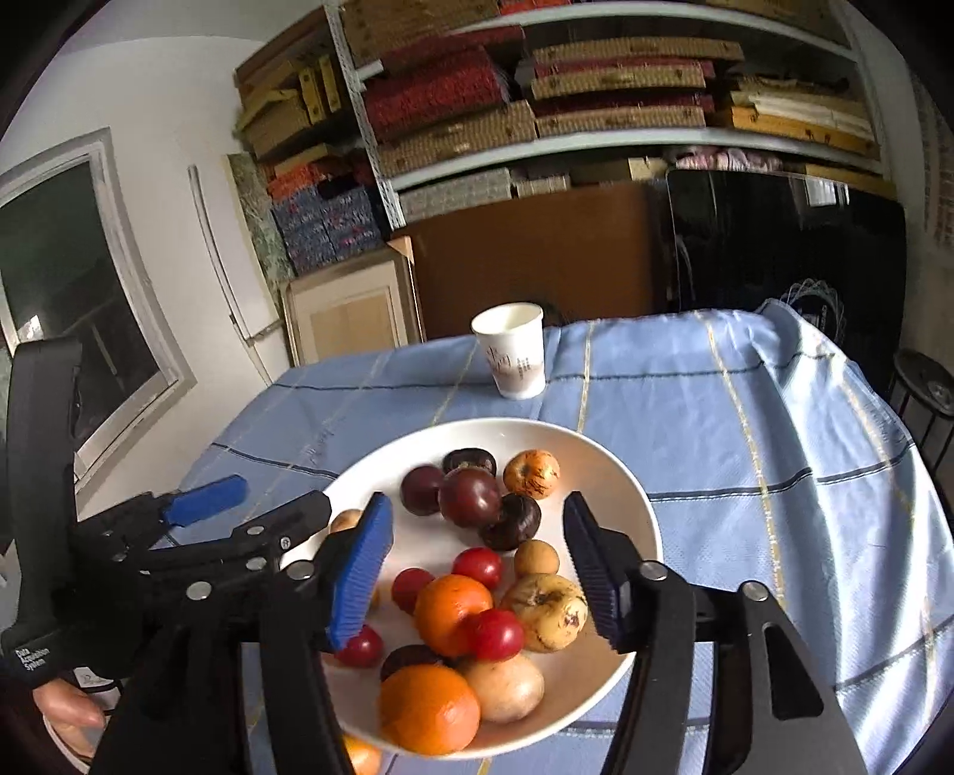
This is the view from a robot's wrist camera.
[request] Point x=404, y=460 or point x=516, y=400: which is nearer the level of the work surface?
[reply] point x=516, y=400
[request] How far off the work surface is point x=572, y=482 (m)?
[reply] 0.015m
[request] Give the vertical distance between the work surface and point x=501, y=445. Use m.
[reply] 0.023m
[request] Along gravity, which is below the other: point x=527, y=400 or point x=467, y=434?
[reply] point x=527, y=400
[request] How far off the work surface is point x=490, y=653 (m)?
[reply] 0.051m
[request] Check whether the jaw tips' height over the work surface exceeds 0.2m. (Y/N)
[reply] N
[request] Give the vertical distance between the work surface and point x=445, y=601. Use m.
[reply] 0.056m
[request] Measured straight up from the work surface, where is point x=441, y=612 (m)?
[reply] 0.054m
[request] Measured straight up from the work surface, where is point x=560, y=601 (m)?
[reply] 0.047m
